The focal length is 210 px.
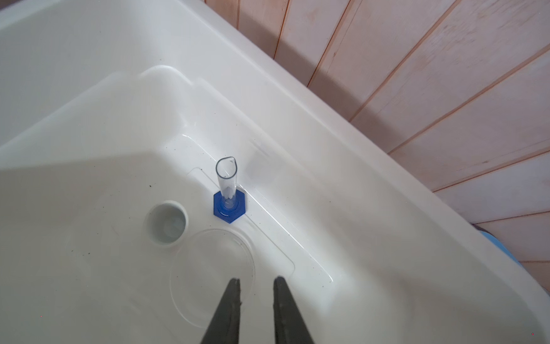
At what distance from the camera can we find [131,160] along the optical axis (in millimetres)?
240

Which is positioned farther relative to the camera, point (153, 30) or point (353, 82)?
point (353, 82)

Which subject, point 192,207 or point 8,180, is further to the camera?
point 192,207

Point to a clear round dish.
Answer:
[198, 271]

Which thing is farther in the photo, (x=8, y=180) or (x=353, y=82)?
(x=353, y=82)

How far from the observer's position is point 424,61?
0.217 metres

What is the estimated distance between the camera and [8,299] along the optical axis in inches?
7.56

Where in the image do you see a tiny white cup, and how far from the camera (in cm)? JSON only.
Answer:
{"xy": [165, 224], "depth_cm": 21.3}

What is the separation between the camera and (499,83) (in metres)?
0.199

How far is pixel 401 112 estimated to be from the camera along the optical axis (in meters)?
0.264

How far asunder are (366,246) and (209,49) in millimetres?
181

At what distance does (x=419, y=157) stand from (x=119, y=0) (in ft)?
1.137

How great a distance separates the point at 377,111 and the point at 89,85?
0.305 metres

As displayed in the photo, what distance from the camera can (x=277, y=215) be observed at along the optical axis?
260 mm

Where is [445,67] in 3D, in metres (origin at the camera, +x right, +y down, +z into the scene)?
(0.158, -0.092, 0.211)

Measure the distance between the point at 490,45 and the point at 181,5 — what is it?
240 millimetres

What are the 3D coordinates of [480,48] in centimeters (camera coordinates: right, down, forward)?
(16.9, -9.6, 19.0)

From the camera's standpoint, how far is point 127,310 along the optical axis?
20.8 cm

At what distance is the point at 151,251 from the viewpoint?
0.750ft
